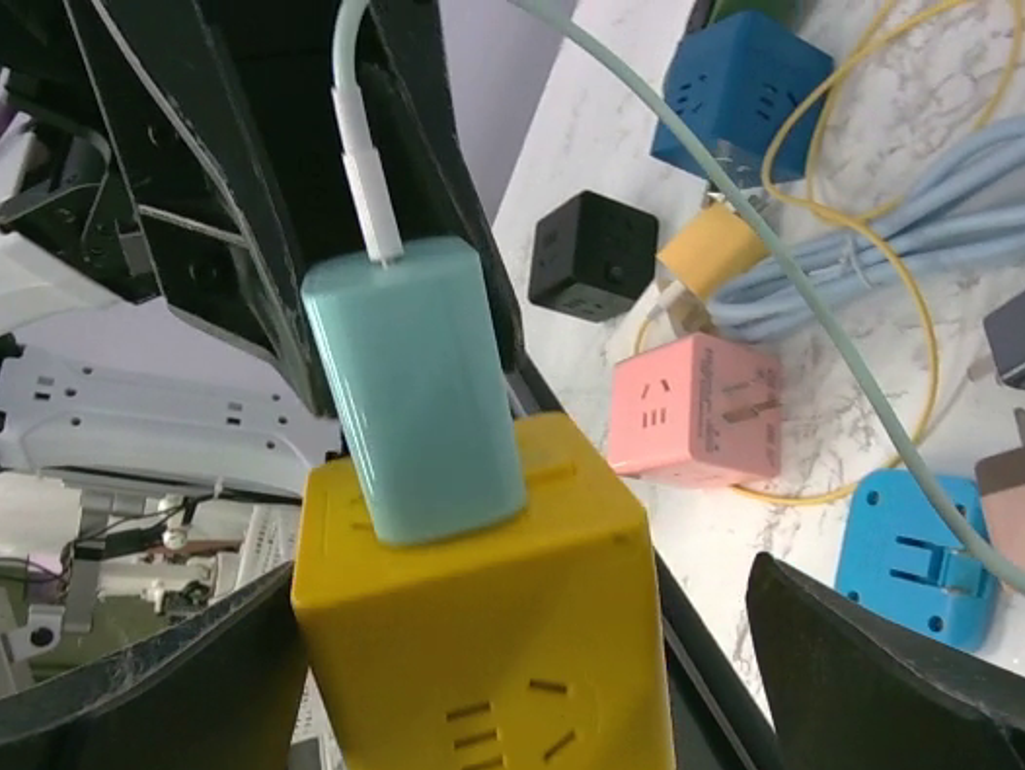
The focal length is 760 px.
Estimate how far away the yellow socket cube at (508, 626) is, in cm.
12.1
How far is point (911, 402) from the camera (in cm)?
30.5
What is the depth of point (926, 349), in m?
0.302
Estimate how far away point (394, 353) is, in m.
0.112
